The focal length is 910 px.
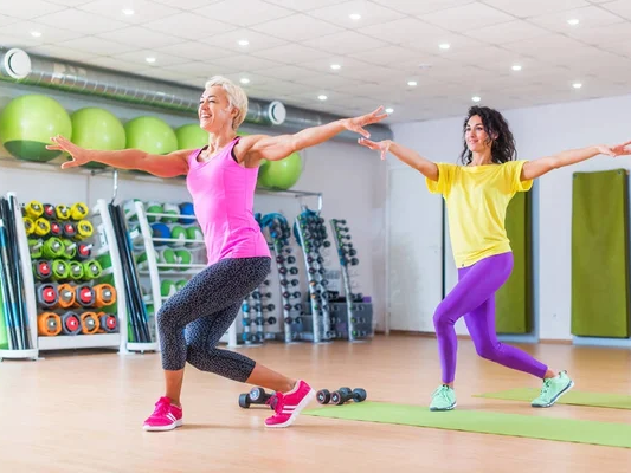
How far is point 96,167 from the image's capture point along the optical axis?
8379 millimetres

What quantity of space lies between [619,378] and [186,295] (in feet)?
12.1

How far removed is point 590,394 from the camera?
4954 mm

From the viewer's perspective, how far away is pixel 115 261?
811 centimetres

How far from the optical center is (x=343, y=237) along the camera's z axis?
10.5 m

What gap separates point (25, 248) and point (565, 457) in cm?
552

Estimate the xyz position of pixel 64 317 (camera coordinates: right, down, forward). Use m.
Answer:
(-2.16, 0.70, 7.81)

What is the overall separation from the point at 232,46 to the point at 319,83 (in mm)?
1574

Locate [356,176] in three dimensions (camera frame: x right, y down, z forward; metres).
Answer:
(0.53, -0.76, 11.61)

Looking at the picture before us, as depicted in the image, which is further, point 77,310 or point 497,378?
point 77,310

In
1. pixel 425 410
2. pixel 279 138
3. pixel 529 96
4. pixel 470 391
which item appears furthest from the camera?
pixel 529 96

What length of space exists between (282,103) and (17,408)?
622cm

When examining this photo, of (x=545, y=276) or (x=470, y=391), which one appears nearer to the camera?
(x=470, y=391)

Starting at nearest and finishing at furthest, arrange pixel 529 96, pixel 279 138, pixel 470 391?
pixel 279 138
pixel 470 391
pixel 529 96

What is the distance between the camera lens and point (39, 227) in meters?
7.72

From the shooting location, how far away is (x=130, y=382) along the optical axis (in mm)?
5513

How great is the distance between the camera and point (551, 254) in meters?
10.2

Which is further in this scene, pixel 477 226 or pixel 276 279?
pixel 276 279

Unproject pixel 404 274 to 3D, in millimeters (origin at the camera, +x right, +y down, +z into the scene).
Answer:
(1123, 487, 11499)

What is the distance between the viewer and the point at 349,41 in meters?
7.57

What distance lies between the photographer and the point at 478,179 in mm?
4258

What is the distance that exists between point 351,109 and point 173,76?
2.50 meters

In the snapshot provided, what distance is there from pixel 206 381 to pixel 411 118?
21.1 ft
